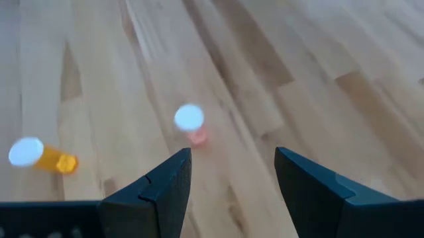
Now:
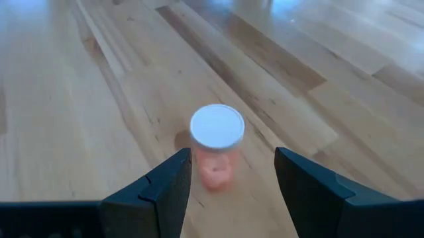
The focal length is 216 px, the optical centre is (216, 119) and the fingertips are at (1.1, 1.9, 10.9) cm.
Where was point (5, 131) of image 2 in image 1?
[81, 95]
